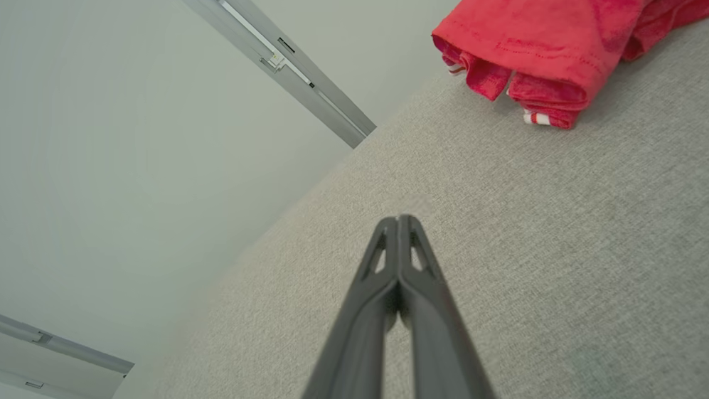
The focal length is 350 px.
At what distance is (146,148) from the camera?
0.749 metres

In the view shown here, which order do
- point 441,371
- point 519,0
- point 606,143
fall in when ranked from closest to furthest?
point 441,371 < point 606,143 < point 519,0

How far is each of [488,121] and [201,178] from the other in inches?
26.87

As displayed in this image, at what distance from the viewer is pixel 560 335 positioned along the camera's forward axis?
15.0 centimetres

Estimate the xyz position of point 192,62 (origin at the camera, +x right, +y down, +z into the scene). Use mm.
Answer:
(-296, -251, 667)

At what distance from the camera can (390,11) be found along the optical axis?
631mm

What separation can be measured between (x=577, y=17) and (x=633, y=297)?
0.483 ft

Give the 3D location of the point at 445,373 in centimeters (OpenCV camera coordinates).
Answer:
(1.6, 3.0, 6.0)

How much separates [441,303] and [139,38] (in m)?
0.755

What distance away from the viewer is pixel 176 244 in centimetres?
88.4

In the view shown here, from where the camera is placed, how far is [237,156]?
0.771 m

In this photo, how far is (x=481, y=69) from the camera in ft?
0.829

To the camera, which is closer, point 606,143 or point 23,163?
point 606,143

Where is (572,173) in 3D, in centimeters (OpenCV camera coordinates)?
(12.3, -1.4, 18.8)

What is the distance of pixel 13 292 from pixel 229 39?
866 millimetres

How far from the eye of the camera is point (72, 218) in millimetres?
826

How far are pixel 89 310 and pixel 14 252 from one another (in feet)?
0.747

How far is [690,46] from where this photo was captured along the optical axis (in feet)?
0.582

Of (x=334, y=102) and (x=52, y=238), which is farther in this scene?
(x=52, y=238)

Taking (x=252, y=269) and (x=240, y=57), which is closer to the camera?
(x=252, y=269)

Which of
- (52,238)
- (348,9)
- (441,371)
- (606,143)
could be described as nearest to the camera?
(441,371)

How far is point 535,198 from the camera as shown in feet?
0.646

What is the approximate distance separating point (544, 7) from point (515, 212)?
0.406ft
